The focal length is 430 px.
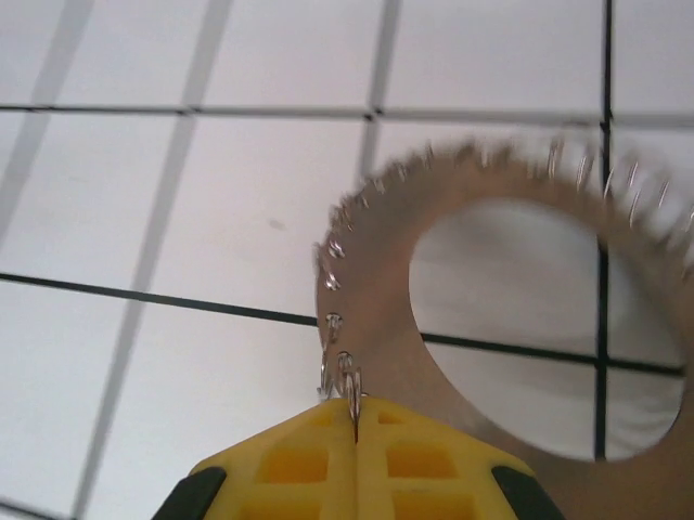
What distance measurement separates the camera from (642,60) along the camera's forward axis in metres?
0.18

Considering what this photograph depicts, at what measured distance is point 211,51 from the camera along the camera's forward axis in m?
0.23

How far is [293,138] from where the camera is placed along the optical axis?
0.21 meters

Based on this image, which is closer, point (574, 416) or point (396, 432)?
point (396, 432)

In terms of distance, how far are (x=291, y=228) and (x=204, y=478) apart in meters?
0.14

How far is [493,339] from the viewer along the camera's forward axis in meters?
0.17

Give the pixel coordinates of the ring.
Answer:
[374,294]

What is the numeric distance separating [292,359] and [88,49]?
0.23m

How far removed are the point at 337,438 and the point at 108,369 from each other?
16.7 cm

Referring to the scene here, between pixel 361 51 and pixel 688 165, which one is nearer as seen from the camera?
pixel 688 165

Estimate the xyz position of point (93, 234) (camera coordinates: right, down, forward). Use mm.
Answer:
(-130, -15, 219)

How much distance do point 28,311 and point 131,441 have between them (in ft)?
0.30

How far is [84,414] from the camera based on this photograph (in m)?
0.19

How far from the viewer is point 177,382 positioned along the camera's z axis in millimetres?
188

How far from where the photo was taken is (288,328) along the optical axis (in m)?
0.18

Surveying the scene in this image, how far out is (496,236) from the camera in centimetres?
17.6

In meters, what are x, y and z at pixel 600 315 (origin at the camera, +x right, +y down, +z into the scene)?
(0.096, 0.019, 0.160)
